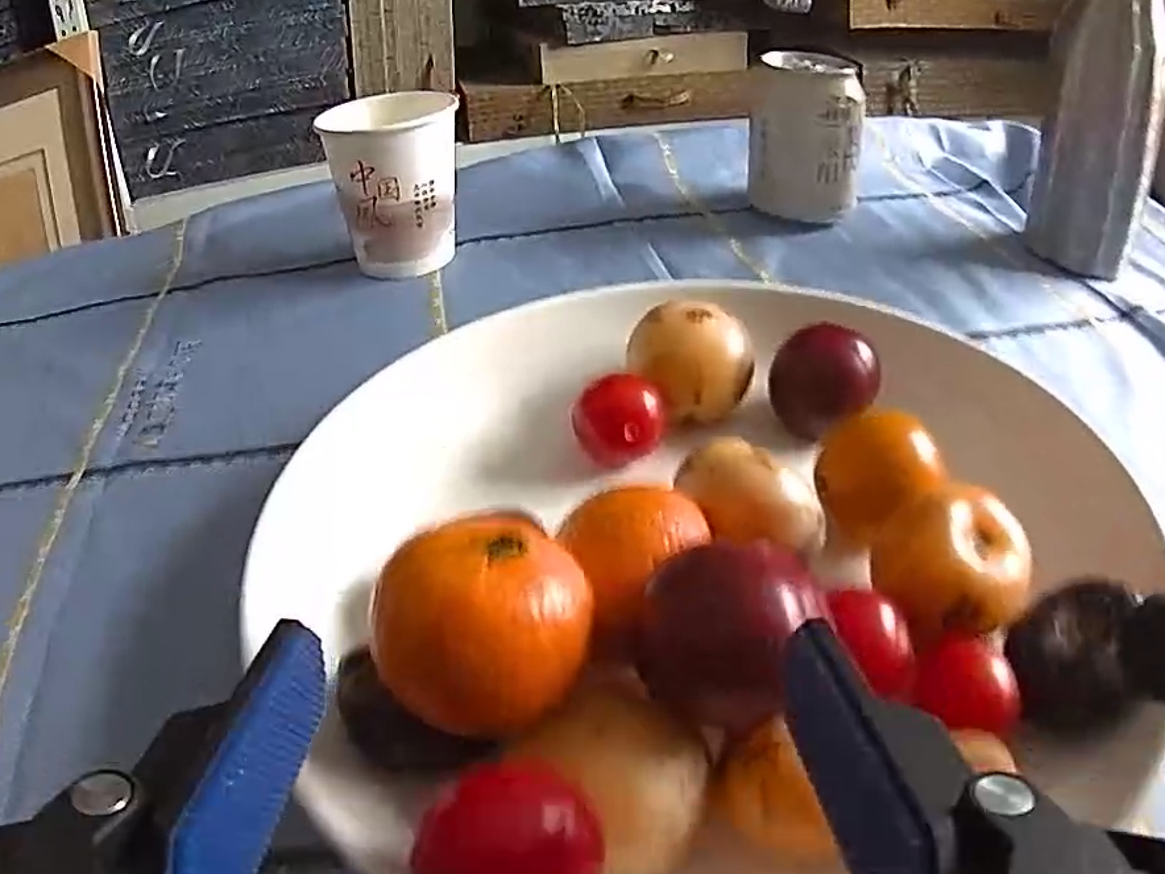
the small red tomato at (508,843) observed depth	11.4 cm
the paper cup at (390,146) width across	5.9 cm
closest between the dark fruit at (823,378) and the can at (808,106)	the dark fruit
